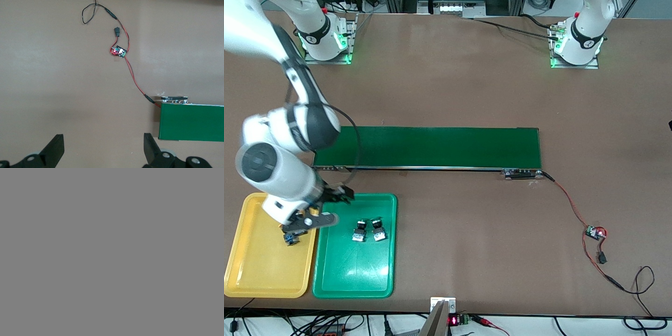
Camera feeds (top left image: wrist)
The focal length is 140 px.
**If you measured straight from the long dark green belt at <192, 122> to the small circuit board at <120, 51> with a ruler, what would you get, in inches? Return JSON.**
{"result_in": 16.4}

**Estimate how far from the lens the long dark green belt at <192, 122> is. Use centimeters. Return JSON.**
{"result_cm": 54.4}

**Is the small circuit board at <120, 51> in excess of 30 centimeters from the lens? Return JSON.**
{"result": true}

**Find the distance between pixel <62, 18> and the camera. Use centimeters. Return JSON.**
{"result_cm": 56.9}

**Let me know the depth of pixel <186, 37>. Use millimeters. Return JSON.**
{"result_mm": 585}

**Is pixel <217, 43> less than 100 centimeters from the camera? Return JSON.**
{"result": true}

